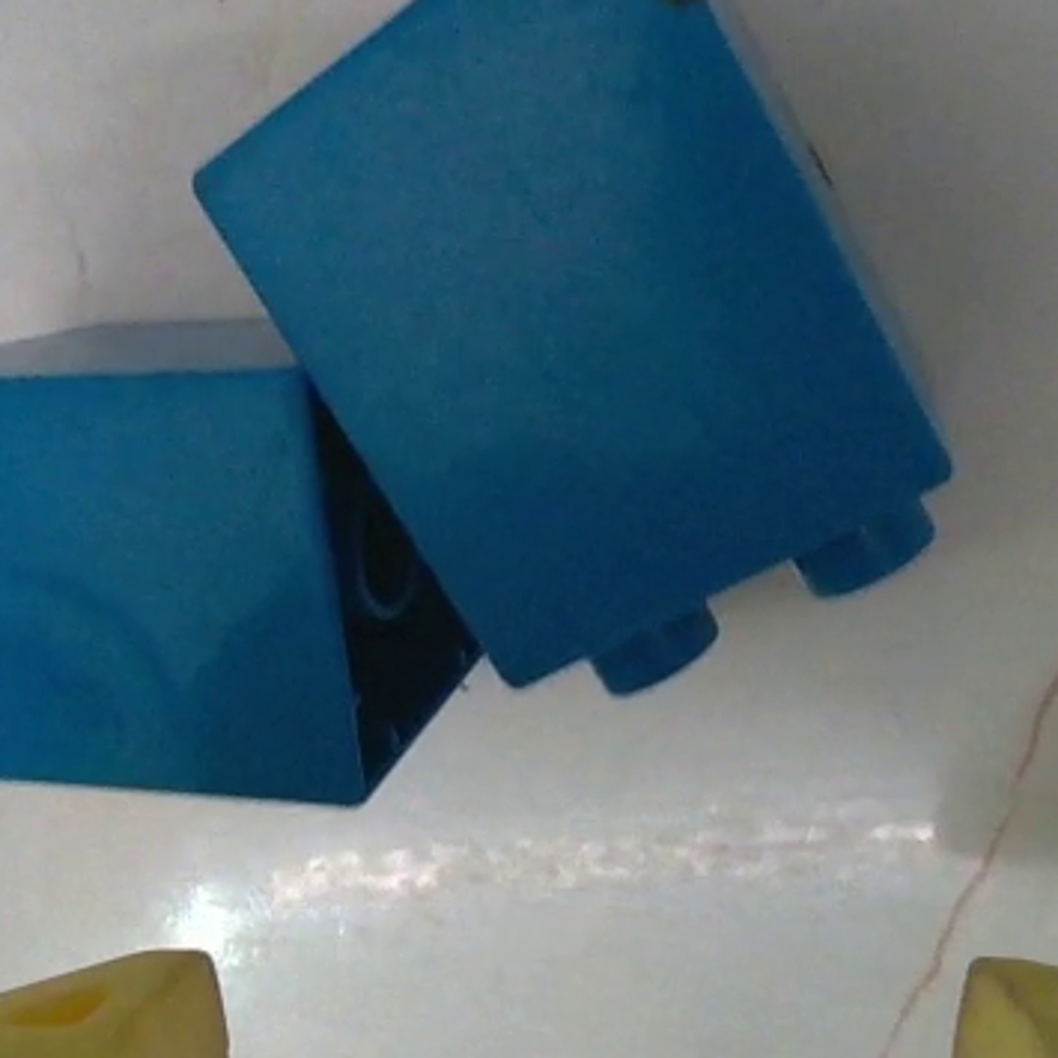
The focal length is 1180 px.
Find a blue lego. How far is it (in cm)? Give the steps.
Pixel: (540, 236)
Opposite edges: (408, 9), (759, 570)
Size in pixels = sqrt((759 - 408)**2 + (570 - 9)**2) = 662 px
Real size ~ 3.7 cm
Depth = focal length * real size / size in pixels = 1180 * 3.7 / 662 = 6.6 cm
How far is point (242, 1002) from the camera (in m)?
0.13
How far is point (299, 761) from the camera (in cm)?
8.1
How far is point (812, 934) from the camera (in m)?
0.11
